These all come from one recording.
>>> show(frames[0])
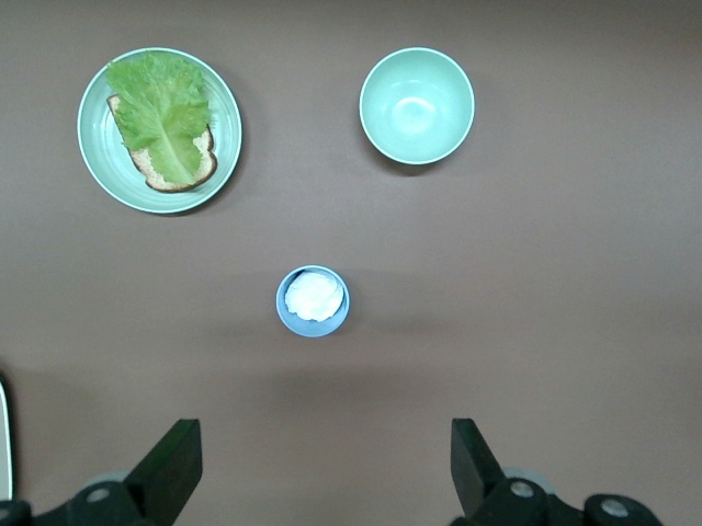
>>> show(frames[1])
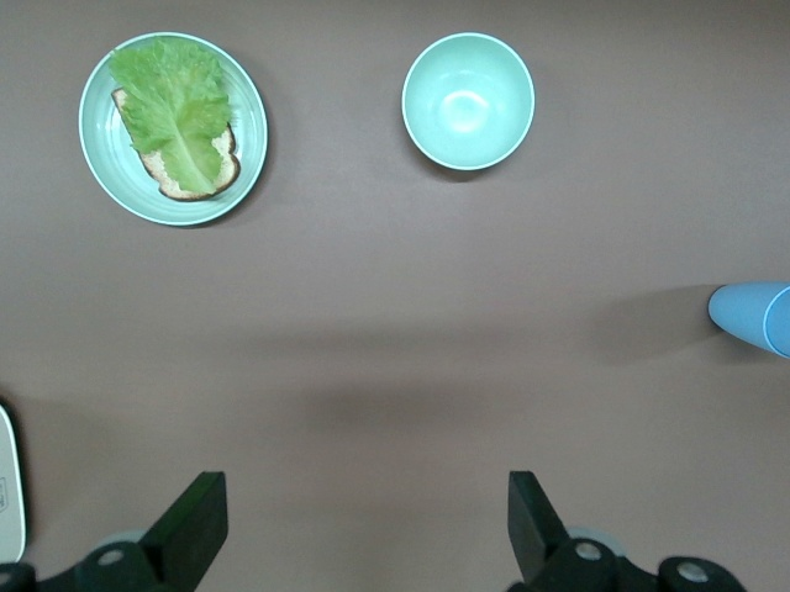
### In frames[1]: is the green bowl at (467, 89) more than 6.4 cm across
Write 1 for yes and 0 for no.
1

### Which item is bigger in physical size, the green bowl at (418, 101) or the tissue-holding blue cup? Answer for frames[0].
The green bowl

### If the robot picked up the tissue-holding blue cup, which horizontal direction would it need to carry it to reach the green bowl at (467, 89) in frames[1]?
Left

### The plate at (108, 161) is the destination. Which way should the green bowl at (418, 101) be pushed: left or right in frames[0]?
Left

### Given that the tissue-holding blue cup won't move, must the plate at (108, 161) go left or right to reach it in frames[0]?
Right

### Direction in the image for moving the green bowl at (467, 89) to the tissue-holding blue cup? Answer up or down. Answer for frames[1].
Down

